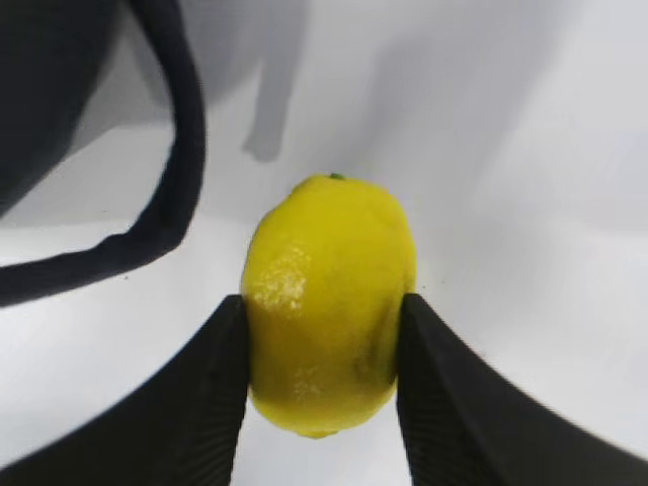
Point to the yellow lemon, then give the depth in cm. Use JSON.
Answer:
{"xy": [328, 303], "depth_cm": 10.9}

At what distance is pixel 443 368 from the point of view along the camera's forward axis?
0.278 ft

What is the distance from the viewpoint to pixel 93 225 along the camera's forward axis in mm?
223

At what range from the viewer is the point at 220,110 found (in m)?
0.203

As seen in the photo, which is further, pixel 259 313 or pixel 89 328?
pixel 89 328

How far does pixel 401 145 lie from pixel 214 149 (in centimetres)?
7.7

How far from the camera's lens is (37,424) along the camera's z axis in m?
0.237

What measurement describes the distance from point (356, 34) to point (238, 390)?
0.450ft

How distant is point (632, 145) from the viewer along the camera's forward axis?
162 millimetres

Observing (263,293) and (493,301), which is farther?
(493,301)

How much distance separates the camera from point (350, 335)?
10.9 cm

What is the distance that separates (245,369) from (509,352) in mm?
109

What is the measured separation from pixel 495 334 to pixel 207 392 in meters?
0.128

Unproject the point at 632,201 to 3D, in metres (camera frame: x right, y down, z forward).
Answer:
(0.100, -0.008, 0.163)

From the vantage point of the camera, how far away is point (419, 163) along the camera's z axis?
7.15 inches

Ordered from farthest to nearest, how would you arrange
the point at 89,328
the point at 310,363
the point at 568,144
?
the point at 89,328, the point at 568,144, the point at 310,363

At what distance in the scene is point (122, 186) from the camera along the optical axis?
0.217 metres

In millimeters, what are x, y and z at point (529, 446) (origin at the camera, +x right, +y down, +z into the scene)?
(26, 28, 63)
